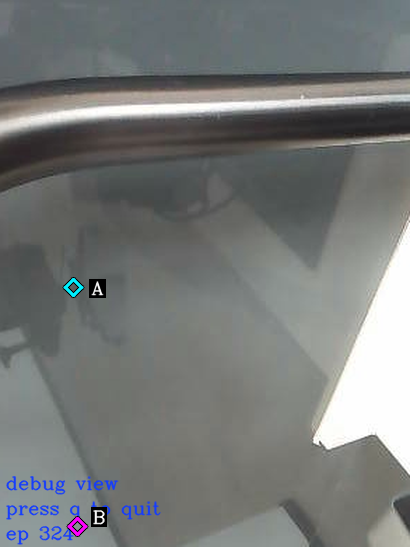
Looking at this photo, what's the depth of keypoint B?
44.5 centimetres, roughly.
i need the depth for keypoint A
The camera is 31.0 centimetres from keypoint A.
